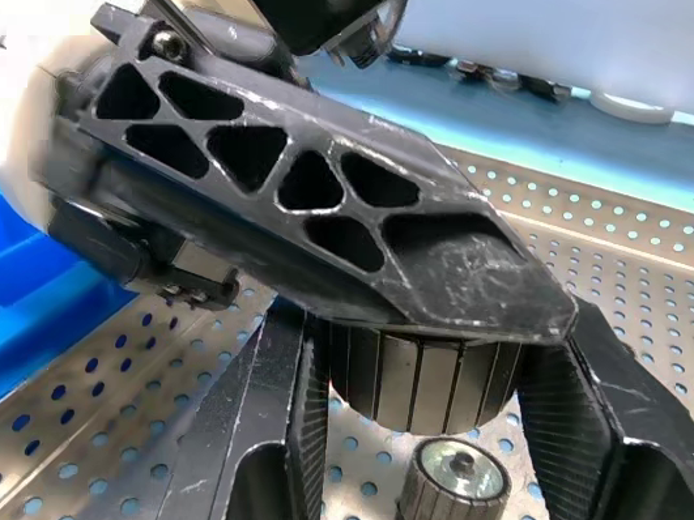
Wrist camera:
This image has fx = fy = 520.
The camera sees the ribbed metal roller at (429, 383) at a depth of 2.8 inches.
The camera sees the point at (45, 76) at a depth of 3.3 inches.
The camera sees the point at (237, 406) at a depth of 2.5 inches.
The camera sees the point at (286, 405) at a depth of 2.5 inches.
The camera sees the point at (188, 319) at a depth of 9.9 inches.
